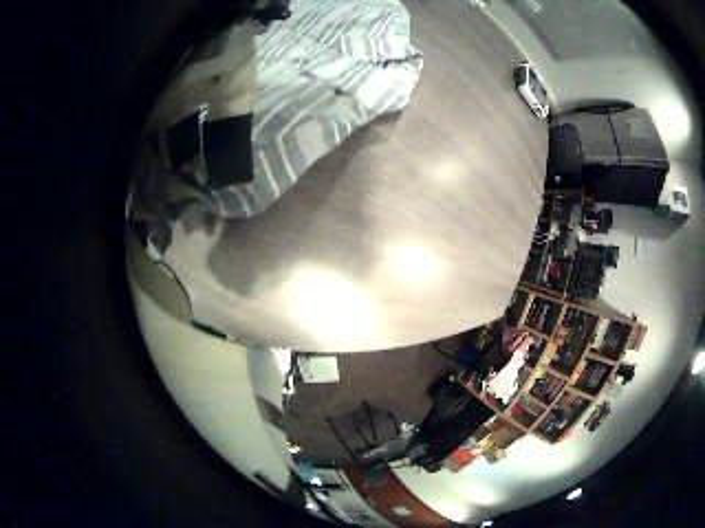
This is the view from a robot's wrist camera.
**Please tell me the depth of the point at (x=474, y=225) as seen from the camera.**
approx. 304 mm

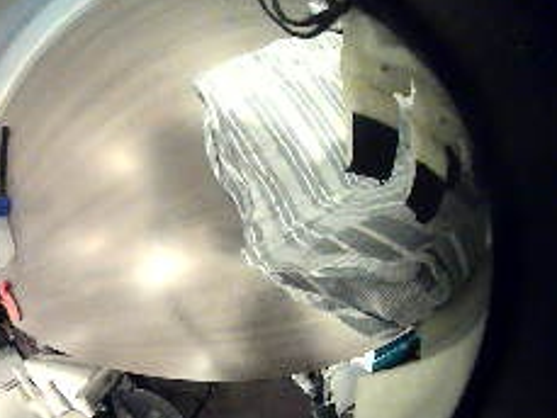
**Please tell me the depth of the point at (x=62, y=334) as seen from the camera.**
approx. 161 mm

